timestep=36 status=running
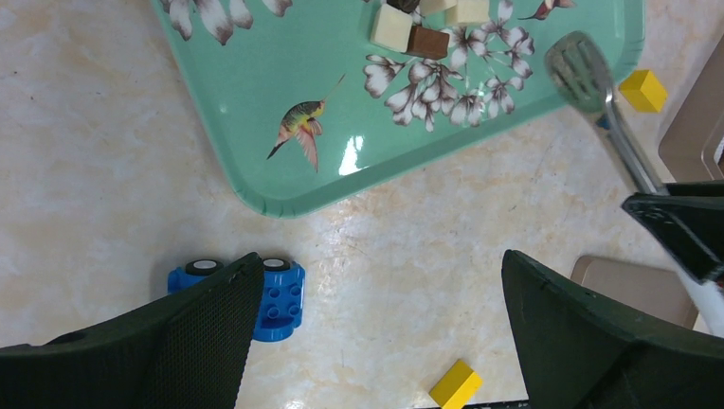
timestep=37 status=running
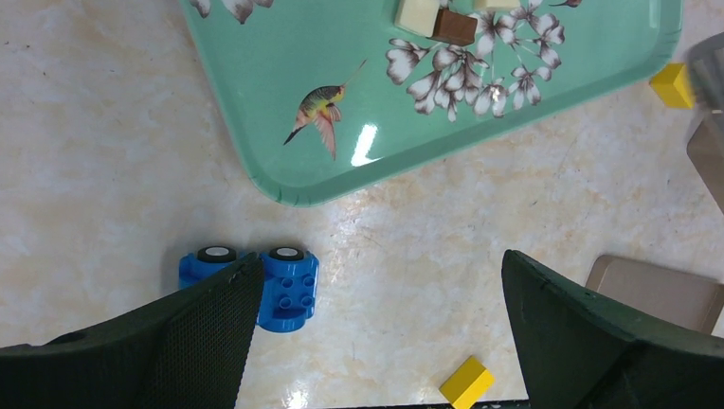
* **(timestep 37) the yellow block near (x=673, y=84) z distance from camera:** 40.3 centimetres
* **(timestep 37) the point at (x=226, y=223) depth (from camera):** 29.4 centimetres
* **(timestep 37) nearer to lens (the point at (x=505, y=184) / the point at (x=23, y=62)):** the point at (x=23, y=62)
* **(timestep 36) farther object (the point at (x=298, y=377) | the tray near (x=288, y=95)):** the point at (x=298, y=377)
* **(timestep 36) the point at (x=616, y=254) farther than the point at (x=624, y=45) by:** 8.6 centimetres
